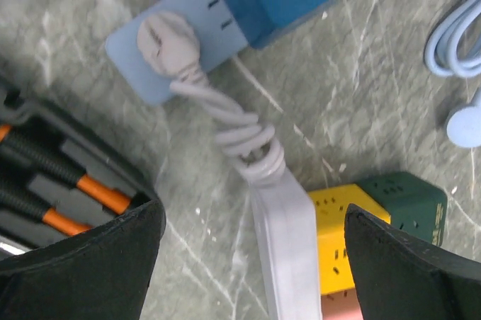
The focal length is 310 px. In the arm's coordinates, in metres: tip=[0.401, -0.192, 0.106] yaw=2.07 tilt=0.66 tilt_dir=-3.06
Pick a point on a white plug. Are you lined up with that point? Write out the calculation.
White plug: at (167, 42)
Going straight down, the gripper lands at: (222, 161)
Error right in the picture ≈ -0.033 m
Error up in the picture ≈ 0.079 m
Picture right, in the arm's axes = (cos(yaw), sin(yaw)) = (cos(2.07), sin(2.07)) = (-0.479, 0.878)
Picture up, in the arm's axes = (-sin(yaw), cos(yaw)) = (-0.878, -0.479)
Move = error right × picture right + error up × picture up = -0.033 × (-0.479, 0.878) + 0.079 × (-0.878, -0.479) = (-0.054, -0.067) m
Goal = tip + move = (0.401, -0.192) + (-0.054, -0.067) = (0.347, -0.259) m
Distance to move = √((-0.054)² + (-0.067)²) = 0.086 m
Lined up (within 0.02 m)? 0.086 ≥ 0.02, so no
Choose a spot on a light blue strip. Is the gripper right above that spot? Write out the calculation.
Light blue strip: at (125, 67)
Going straight down, the gripper lands at: (222, 161)
Error right in the picture ≈ -0.059 m
Error up in the picture ≈ 0.067 m
Picture right, in the arm's axes = (cos(yaw), sin(yaw)) = (cos(2.07), sin(2.07)) = (-0.479, 0.878)
Picture up, in the arm's axes = (-sin(yaw), cos(yaw)) = (-0.878, -0.479)
Move = error right × picture right + error up × picture up = -0.059 × (-0.479, 0.878) + 0.067 × (-0.878, -0.479) = (-0.031, -0.084) m
Goal = tip + move = (0.401, -0.192) + (-0.031, -0.084) = (0.370, -0.276) m
Distance to move = √((-0.031)² + (-0.084)²) = 0.090 m
Lined up (within 0.02 m)? 0.090 ≥ 0.02, so no
